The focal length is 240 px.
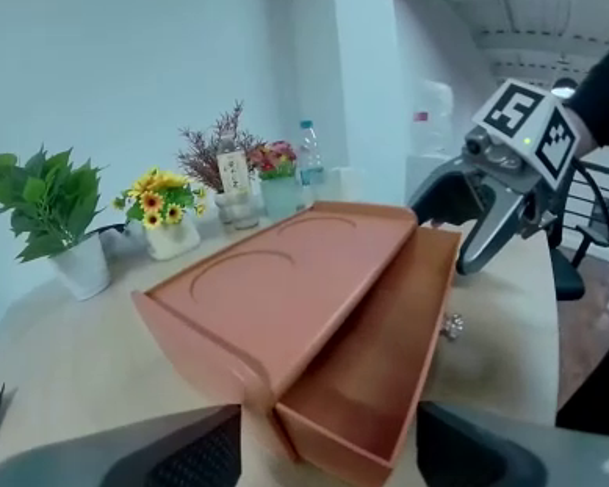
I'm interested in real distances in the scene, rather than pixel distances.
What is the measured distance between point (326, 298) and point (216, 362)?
0.071 meters

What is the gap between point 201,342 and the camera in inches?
4.64

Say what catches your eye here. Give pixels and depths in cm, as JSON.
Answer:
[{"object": "small metal knob", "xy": [453, 324], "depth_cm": 17.5}]

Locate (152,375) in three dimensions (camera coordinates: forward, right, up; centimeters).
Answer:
(17.9, -14.4, -11.3)

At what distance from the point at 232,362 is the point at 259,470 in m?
0.080

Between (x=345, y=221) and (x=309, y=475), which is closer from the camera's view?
(x=309, y=475)

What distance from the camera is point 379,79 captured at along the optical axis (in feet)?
3.534

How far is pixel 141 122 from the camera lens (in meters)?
0.718

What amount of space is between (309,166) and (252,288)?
555 millimetres

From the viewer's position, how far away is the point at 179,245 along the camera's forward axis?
462mm

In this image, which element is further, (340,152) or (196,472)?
(340,152)

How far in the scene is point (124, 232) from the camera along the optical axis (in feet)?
1.894

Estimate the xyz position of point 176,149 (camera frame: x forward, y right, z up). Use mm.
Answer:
(819, -462, 352)

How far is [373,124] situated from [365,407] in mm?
1249

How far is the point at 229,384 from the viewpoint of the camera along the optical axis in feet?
0.314

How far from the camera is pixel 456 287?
235mm

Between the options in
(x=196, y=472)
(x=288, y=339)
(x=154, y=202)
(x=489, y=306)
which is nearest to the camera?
(x=196, y=472)

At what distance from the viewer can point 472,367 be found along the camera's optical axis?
137 mm
